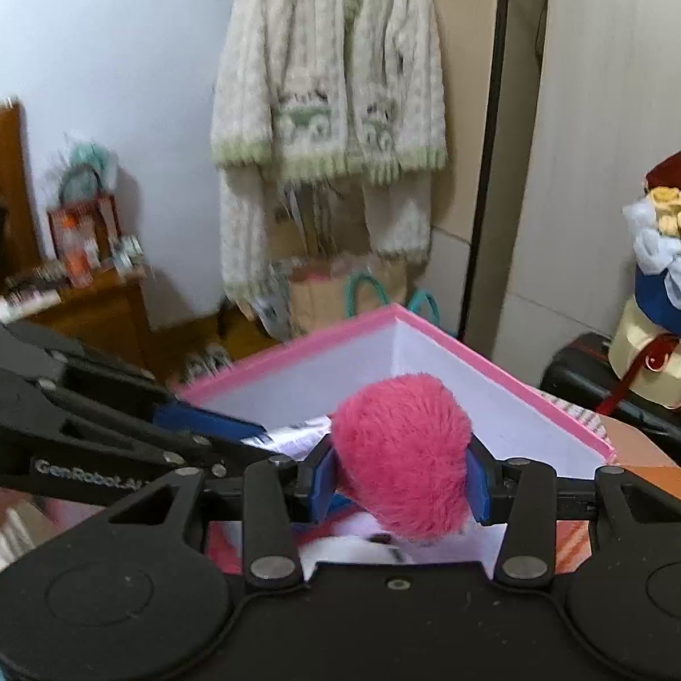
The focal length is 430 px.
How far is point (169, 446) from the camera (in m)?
0.122
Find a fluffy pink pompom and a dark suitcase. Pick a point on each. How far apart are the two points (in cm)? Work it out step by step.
Fluffy pink pompom: pixel (403, 433), depth ≈ 11.7 cm
Dark suitcase: pixel (581, 376), depth ≈ 70.9 cm
Difference in the image plane ≈ 32.6 cm
Depth difference = 70.9 − 11.7 = 59.2 cm
Distance = √(difference in the image plane² + depth difference²) = √(32.6² + 59.2²) = 67.6 cm
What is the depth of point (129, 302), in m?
0.969
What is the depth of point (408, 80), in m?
0.856
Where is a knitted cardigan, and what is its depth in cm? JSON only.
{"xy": [329, 82], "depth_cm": 75.3}
